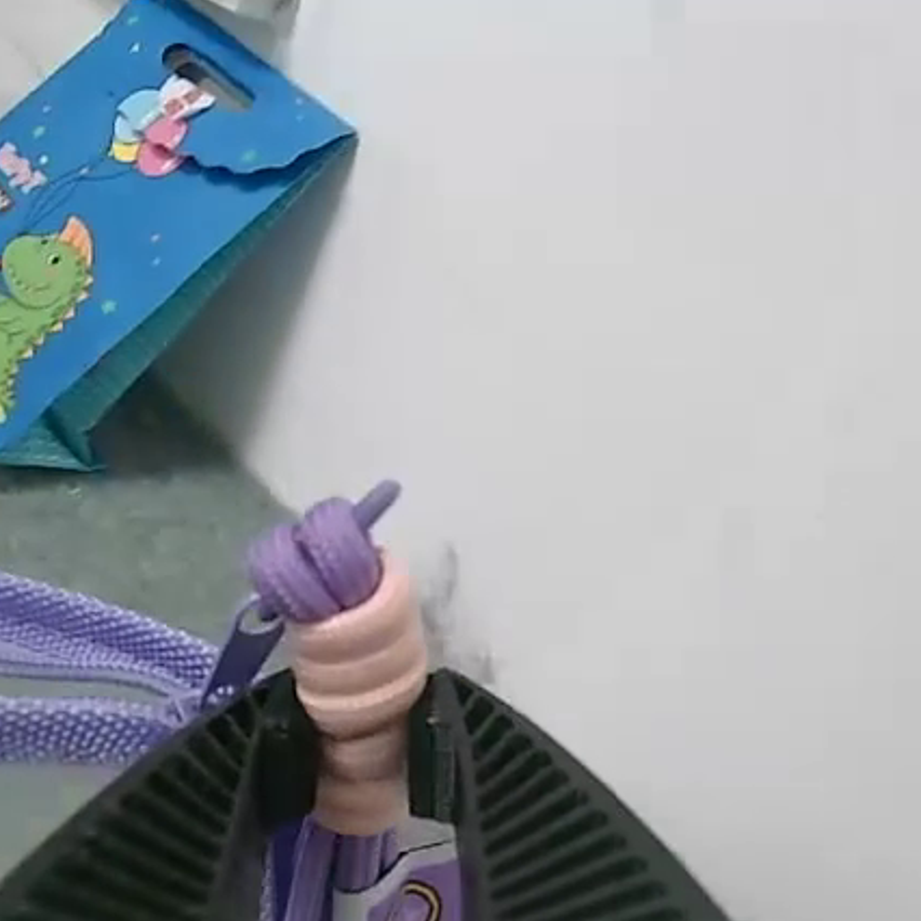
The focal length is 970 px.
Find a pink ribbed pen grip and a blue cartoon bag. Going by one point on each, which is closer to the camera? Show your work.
Pink ribbed pen grip: at (362, 658), depth ~ 11.5 cm
Blue cartoon bag: at (65, 247), depth ~ 51.2 cm
Depths: 11.5 < 51.2
Closer: pink ribbed pen grip
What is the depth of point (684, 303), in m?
0.410
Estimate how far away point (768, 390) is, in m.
0.396
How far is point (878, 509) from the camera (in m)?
0.379
